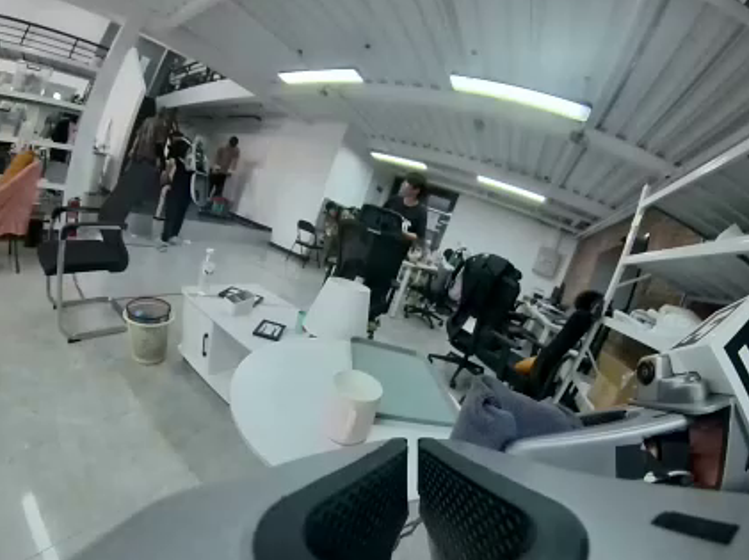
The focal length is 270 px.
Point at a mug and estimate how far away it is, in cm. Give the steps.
Position in the image: (354, 408)
Endpoints: (330, 400), (374, 415)
Size in pixels = √((374 - 330)² + (415 - 400)²) = 46 px
Real size ≈ 6.7 cm
Distance from the camera = focal length × real size / size in pixels = 270 × 6.7 / 46 = 39.3 cm
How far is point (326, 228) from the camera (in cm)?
460.9
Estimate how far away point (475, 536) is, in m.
0.070
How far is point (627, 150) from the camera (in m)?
2.168
